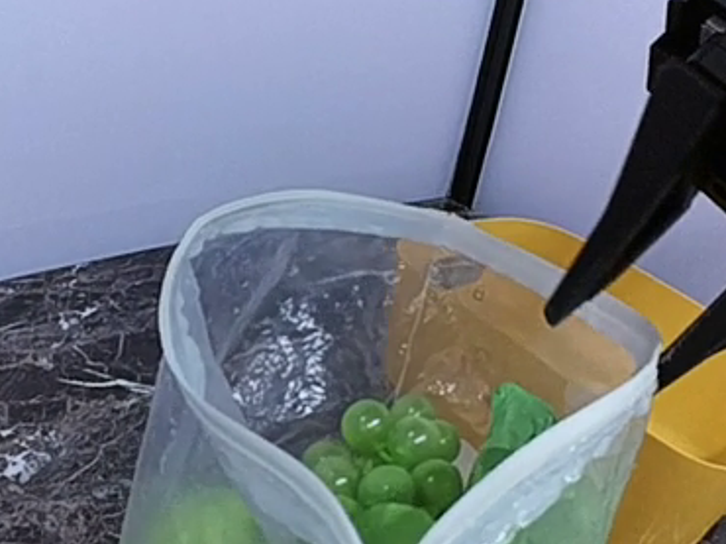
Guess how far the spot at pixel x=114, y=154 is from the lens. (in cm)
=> 63.6
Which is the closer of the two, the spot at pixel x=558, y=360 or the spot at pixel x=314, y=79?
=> spot at pixel x=558, y=360
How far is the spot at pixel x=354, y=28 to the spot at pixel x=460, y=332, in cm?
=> 61.9
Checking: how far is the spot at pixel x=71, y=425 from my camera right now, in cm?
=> 42.2
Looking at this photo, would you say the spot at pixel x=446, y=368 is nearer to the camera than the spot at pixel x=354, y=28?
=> Yes.
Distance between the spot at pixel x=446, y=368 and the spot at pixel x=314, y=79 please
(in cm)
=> 59.0
